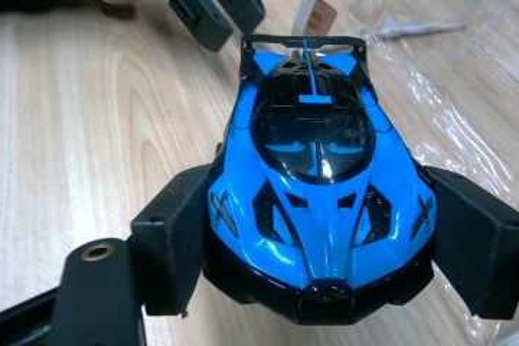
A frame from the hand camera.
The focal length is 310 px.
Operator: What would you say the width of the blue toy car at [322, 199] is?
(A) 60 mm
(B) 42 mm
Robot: A
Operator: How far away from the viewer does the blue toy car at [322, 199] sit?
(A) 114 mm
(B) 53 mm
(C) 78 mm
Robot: C
